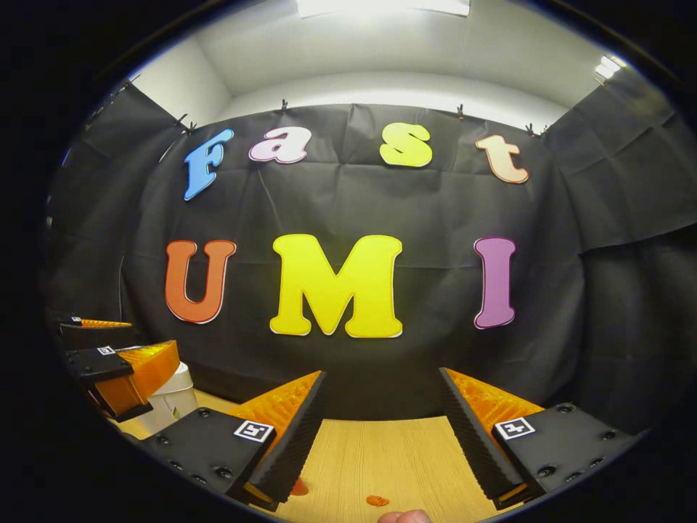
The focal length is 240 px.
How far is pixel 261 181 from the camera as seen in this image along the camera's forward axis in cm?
70.5

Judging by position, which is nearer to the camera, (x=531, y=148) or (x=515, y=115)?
(x=531, y=148)

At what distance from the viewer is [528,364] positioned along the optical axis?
20.58 inches

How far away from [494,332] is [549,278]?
323mm

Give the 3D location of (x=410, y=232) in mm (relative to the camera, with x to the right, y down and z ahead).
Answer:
(175, -94, 640)

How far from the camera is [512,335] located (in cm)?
54.8

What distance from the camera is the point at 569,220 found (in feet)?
2.04

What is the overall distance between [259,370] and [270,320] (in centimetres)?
18.3

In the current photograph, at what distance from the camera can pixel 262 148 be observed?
73.4 centimetres

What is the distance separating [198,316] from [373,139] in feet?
3.02

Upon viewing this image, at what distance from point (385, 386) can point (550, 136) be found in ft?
5.30

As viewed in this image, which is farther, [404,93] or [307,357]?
[404,93]

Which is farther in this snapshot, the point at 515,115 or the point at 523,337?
the point at 515,115

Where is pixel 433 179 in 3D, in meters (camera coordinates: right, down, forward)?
(0.279, -0.321, 0.711)

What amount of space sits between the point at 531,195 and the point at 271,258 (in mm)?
978

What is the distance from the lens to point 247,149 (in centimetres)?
73.3

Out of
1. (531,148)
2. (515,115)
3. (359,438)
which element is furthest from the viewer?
(515,115)

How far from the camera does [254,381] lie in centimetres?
57.6

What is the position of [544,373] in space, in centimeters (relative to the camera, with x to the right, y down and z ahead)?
(67.8, 45.8, 50.5)

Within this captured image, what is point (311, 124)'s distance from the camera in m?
0.77

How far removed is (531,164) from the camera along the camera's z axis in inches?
28.21

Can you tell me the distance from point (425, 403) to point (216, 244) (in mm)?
857

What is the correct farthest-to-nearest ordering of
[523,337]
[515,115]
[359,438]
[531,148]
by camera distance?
[515,115]
[531,148]
[523,337]
[359,438]
